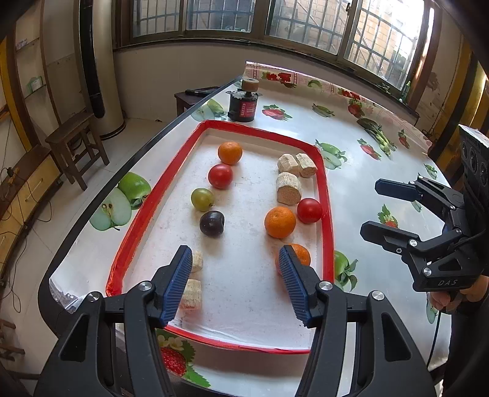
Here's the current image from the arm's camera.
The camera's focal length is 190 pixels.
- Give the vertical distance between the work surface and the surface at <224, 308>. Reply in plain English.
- Its height is 0.0 cm.
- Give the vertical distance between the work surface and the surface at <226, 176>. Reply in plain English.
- It's 2.0 cm up.
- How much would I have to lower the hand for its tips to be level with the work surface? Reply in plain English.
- I'd estimate 6.2 cm.
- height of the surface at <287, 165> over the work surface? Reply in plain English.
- Its height is 2.5 cm.
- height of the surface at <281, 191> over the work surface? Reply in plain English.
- Its height is 1.9 cm.
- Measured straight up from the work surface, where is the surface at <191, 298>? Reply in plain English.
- It's 2.2 cm up.
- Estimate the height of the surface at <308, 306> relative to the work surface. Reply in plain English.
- It's 10.9 cm up.
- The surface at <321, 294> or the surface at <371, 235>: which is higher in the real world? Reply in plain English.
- It's the surface at <321, 294>.
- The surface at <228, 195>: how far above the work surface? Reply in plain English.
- It's 0.0 cm up.
